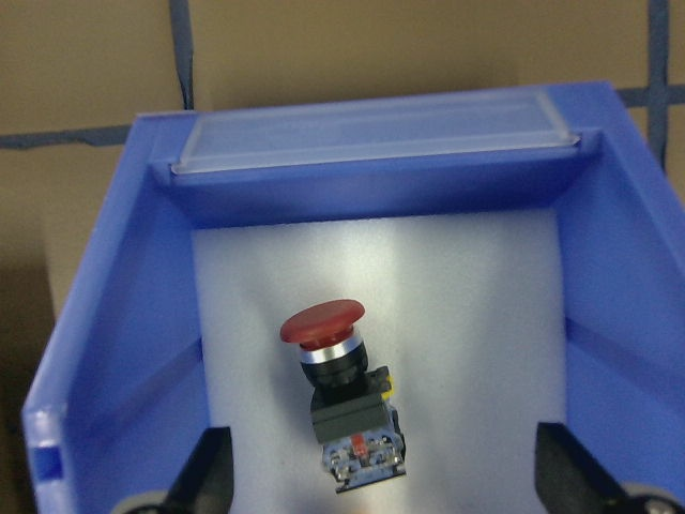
Can you confirm the jaws are lined up with the red-capped button at x=322, y=326 to within 2 cm?
No.
Along the direction of approach, how far does the red-capped button at x=322, y=326 lie ahead of the tips?
~5.0 cm.
